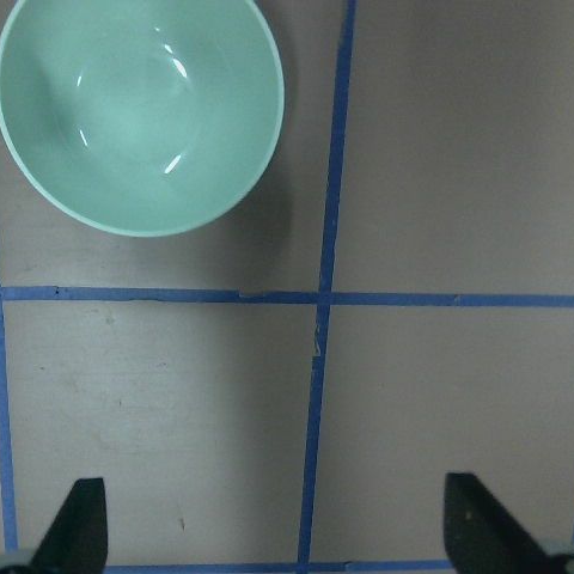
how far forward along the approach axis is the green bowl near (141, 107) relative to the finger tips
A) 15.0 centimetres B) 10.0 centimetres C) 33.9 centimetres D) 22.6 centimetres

D

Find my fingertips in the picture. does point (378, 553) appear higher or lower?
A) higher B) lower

B

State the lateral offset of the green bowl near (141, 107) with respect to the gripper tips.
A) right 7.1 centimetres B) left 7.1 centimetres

B

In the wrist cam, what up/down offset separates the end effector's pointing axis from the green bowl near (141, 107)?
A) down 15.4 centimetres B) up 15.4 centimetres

B

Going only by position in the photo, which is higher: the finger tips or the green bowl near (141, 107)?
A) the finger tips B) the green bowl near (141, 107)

B

